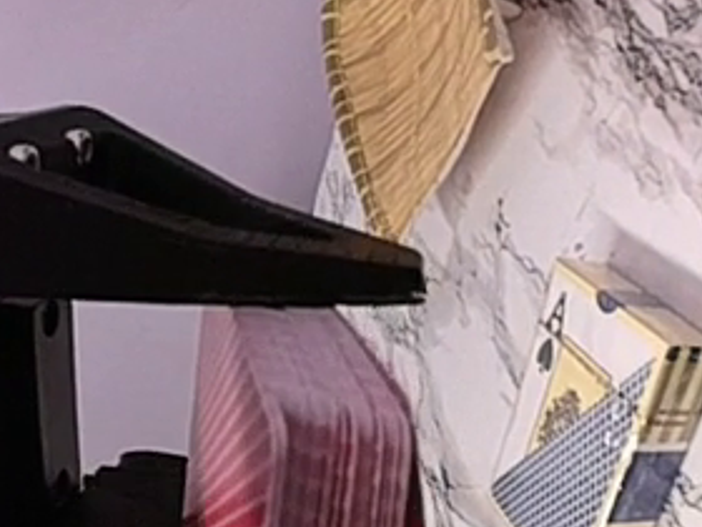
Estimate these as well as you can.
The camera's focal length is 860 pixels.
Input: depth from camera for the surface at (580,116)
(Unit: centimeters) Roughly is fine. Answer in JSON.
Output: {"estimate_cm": 30}
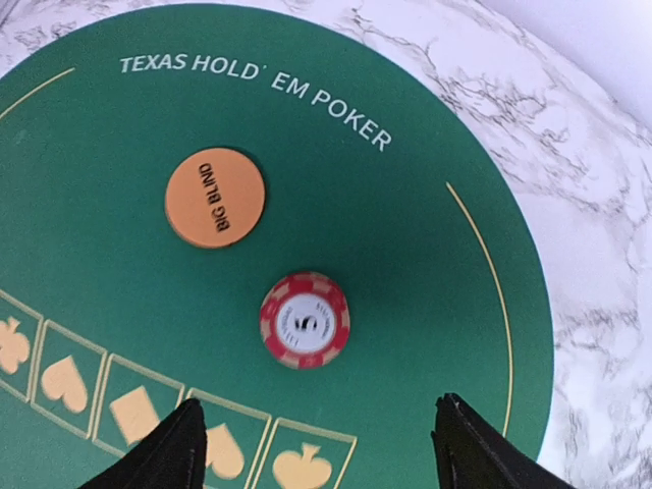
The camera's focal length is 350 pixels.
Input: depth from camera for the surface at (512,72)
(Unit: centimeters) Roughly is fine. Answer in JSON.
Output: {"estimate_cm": 20}
